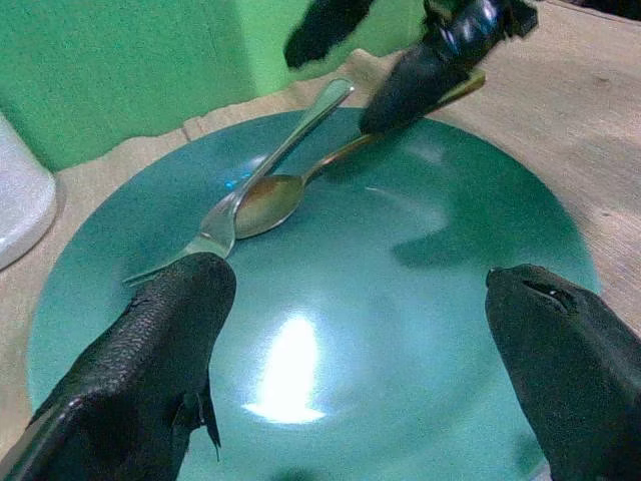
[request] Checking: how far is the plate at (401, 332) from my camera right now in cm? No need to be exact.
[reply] 17 centimeters
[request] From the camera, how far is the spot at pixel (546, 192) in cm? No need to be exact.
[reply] 18 centimeters
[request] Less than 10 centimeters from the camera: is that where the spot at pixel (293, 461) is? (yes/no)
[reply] no
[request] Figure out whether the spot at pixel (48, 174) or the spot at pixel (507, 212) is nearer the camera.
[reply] the spot at pixel (507, 212)
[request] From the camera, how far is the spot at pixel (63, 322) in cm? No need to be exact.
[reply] 17 centimeters
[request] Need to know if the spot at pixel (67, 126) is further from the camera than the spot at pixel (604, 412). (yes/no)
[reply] yes
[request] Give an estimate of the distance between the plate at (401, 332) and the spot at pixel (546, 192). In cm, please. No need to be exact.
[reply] 9 centimeters
